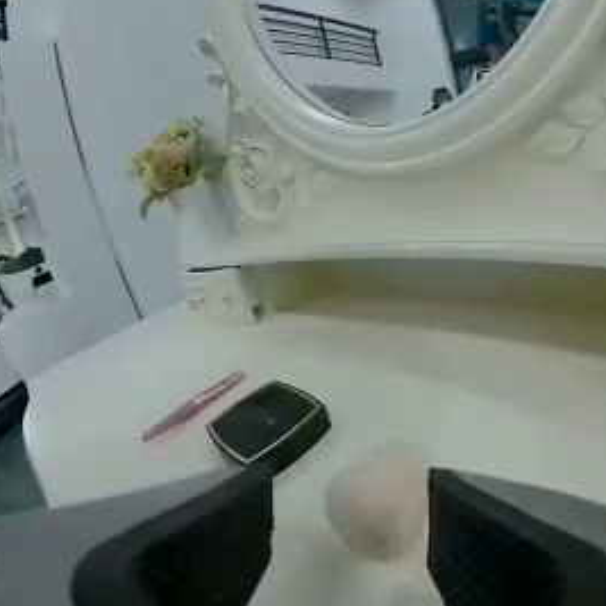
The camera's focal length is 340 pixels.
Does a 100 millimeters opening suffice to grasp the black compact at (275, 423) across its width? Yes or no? yes
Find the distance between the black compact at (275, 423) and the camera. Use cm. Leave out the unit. 20.4
